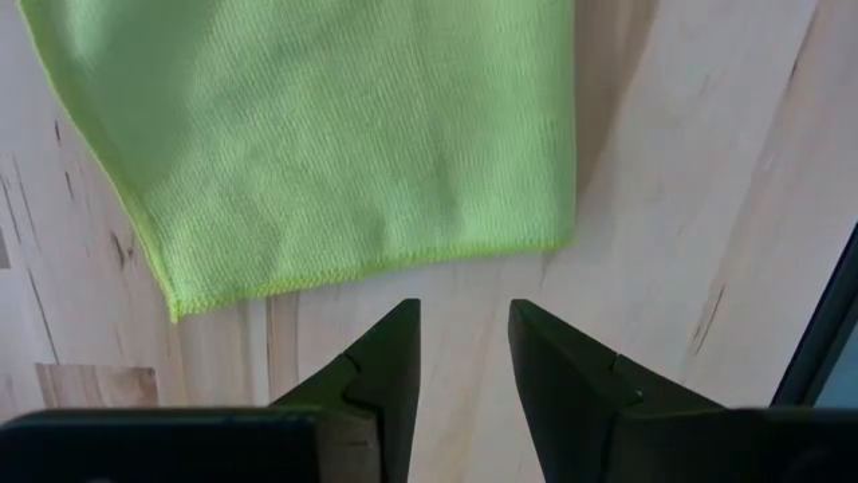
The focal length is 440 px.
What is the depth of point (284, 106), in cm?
14.1
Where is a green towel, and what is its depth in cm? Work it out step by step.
Position in the image: (329, 138)
Edges: (98, 159), (573, 159)
Size in the image = 573 - 98 = 475 px
Physical size: about 16.0 cm
Depth = focal length * physical size / size in the image = 440 * 16.0 / 475 = 14.8 cm
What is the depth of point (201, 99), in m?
0.138
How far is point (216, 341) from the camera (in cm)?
17.1
